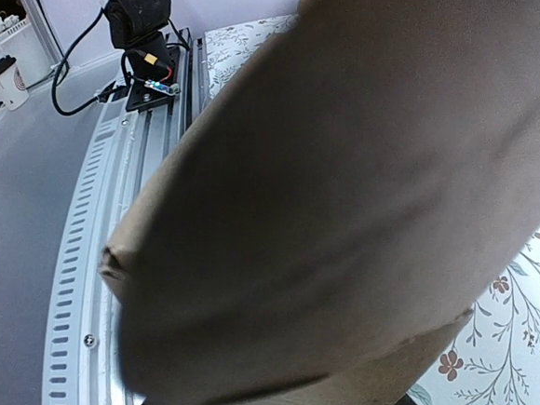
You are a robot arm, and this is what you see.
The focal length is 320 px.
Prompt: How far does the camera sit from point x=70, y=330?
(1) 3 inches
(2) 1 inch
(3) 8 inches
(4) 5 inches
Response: 3

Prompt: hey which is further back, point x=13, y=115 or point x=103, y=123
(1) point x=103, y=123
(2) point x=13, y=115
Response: 2

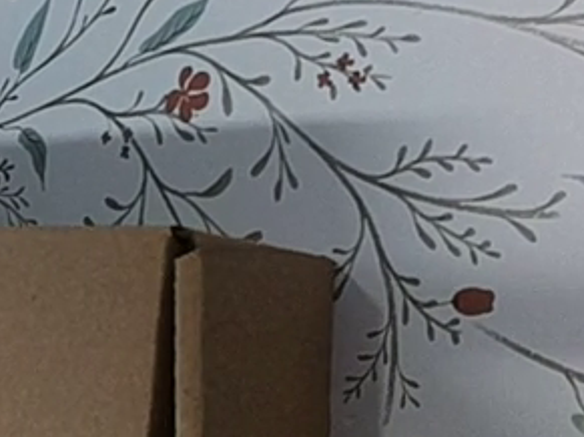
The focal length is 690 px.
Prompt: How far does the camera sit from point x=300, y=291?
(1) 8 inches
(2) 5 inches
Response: 2

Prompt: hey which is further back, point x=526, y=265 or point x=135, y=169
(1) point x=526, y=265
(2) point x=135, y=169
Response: 2

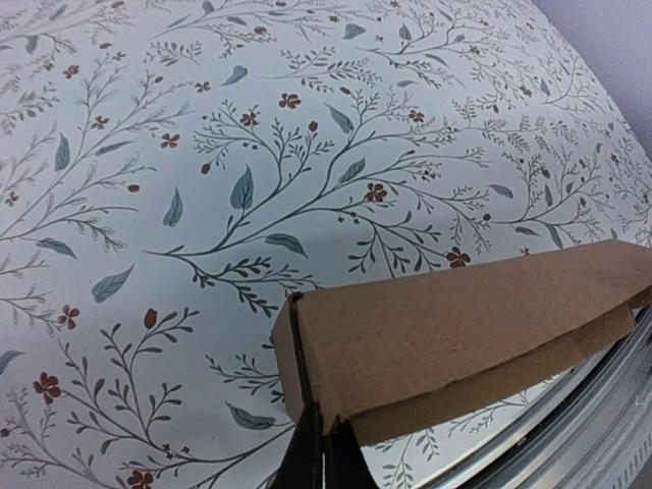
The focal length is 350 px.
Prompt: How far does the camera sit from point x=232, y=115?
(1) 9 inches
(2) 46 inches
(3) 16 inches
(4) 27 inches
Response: 1

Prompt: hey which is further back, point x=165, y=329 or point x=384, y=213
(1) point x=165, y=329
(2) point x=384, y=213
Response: 2

